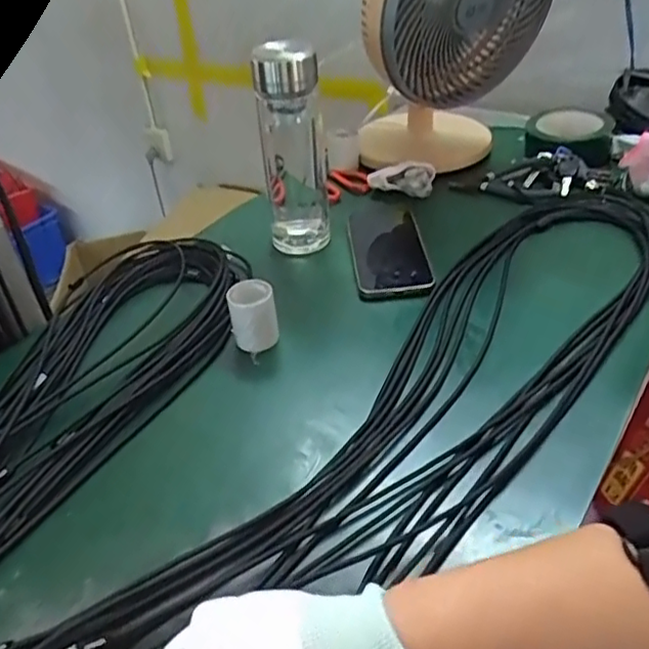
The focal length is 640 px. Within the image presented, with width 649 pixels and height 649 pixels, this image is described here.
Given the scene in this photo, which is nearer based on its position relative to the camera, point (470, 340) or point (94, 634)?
point (94, 634)

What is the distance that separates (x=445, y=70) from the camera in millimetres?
764

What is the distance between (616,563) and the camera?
0.970 feet

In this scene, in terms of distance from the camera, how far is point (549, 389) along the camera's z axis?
49.0cm

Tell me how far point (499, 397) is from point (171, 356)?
1.023ft

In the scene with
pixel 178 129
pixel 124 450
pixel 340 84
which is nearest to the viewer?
pixel 124 450

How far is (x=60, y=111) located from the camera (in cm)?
187.2

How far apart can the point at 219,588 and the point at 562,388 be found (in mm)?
286

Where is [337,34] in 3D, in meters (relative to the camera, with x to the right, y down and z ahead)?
(0.025, -0.569, 1.261)

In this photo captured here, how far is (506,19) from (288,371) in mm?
579

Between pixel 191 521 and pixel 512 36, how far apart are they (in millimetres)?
720

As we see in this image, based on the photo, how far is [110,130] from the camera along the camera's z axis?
6.039 feet

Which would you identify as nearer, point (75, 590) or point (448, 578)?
point (448, 578)

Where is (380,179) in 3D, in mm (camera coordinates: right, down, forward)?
(68, -177, 788)

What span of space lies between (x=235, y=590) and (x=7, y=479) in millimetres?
201

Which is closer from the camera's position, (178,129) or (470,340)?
(470,340)

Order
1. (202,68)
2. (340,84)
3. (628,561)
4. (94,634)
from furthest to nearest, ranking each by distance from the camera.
(202,68)
(340,84)
(94,634)
(628,561)

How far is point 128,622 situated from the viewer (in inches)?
14.59

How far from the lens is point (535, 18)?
2.570 ft

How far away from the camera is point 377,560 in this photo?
382mm

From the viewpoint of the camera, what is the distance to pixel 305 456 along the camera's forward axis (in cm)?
47.0

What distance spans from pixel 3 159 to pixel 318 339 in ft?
6.151

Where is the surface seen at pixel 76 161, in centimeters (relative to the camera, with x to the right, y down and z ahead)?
(-75.2, -49.5, 194.8)
